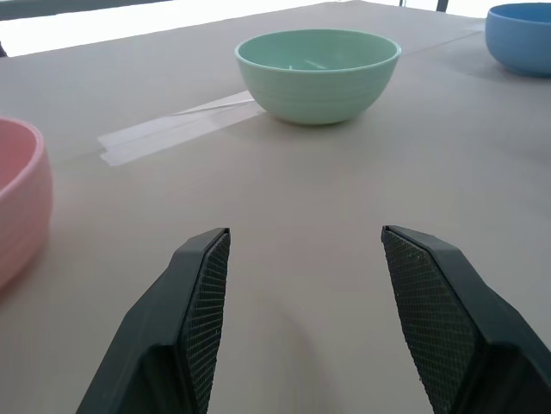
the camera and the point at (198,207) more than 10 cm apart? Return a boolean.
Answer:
true
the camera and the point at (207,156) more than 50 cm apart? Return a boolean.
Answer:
false
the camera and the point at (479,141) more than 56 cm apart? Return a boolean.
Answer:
false
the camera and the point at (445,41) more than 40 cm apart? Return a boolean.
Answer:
true
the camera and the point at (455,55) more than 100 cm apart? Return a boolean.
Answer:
false
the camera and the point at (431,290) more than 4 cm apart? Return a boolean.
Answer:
true
